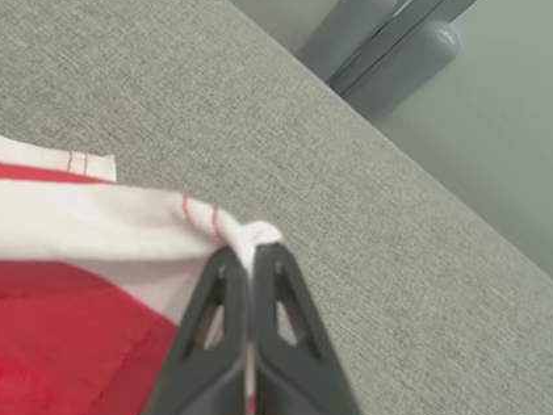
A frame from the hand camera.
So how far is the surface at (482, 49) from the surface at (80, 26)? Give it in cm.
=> approx. 38 centimeters
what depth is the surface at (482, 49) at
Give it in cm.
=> approx. 54 centimeters
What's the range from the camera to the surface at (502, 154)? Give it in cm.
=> approx. 61 centimeters
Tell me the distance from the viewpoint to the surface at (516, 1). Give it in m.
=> approx. 0.50 meters
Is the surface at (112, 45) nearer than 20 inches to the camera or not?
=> yes
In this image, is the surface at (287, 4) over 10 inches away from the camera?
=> yes
